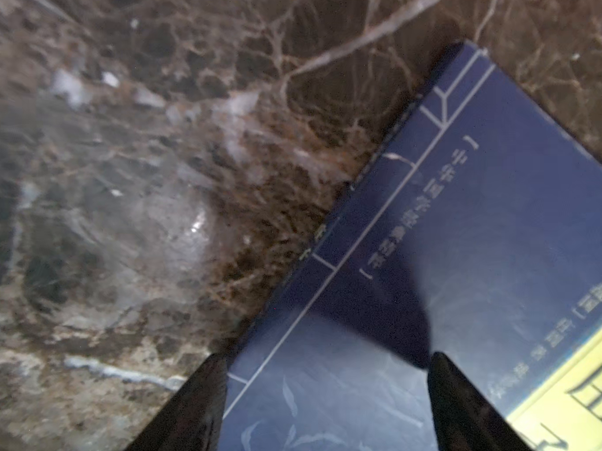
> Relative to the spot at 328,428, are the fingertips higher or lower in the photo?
Higher.
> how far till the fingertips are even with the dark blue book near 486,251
0.011 m.
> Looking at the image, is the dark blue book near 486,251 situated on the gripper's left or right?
Right.
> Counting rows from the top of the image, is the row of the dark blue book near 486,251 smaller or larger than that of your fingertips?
Smaller.
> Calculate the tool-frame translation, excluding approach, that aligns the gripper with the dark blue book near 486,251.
0.050 m to the right / 0.035 m up.
